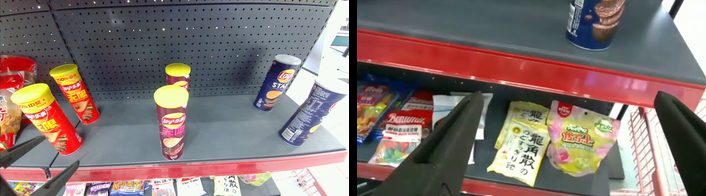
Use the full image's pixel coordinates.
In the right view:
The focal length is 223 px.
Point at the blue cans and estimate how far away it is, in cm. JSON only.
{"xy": [595, 11], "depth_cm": 25.8}
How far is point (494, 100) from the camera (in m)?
0.757
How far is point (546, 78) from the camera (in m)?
0.281
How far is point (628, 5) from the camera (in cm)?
42.3
